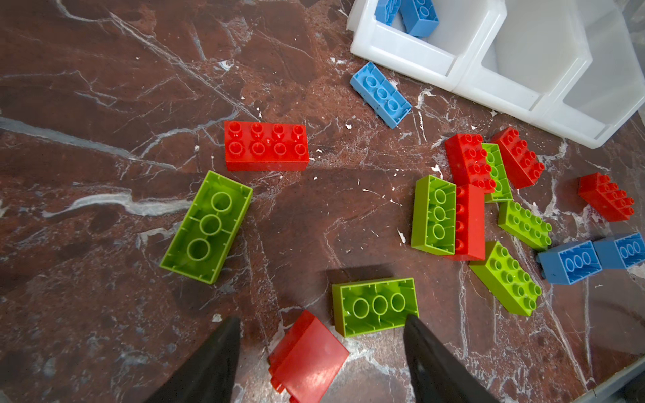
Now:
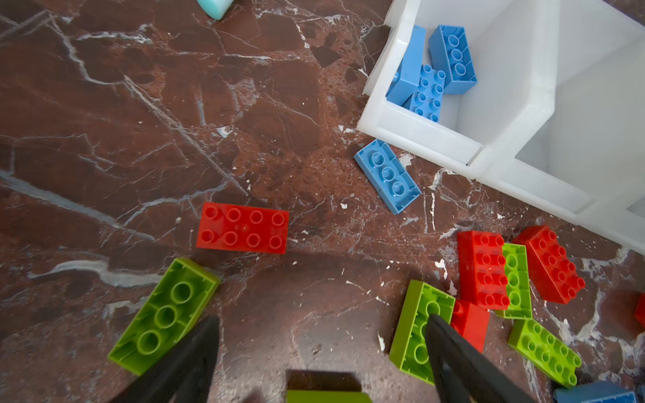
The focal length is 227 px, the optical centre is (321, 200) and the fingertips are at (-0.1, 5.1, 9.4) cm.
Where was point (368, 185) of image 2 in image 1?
[365, 107]
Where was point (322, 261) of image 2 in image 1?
[339, 174]
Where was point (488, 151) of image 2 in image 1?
[461, 60]
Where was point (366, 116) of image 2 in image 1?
[358, 36]
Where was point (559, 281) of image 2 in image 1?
[526, 166]
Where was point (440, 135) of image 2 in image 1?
[422, 49]
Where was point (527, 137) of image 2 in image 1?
[488, 43]
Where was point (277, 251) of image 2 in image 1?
[303, 158]
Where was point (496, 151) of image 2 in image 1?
[467, 59]
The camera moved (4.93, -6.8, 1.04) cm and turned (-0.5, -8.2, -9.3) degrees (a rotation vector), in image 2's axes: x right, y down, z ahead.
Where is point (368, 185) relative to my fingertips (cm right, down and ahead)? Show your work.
In image 1: (365, 107)
Lens distortion: small, but non-square pixels can throw off triangulation
Depth ~ 21.8 cm
Right of the camera = (x - centre x) * depth / focal length = (368 - 321) * 21.8 / 227 = 4.5 cm
Down from the camera = (y - centre y) * depth / focal length = (185 - 200) * 21.8 / 227 = -1.4 cm
From the fingertips = (right, down, depth) - fingertips = (4.5, -1.4, 21.8) - (-0.1, 5.1, 9.4) = (4.6, -6.5, 12.4) cm
If I closed now, would that point be between the fingertips? no
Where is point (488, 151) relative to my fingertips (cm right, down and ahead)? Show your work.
In image 1: (461, 60)
Lens distortion: small, but non-square pixels can throw off triangulation
Depth ~ 19.4 cm
Right of the camera ~ 14.4 cm
Down from the camera ~ -3.9 cm
From the fingertips = (right, down, depth) - fingertips = (14.4, -3.9, 19.4) - (-0.1, 5.1, 9.4) = (14.5, -9.0, 10.0) cm
If I closed now, would that point be between the fingertips? no
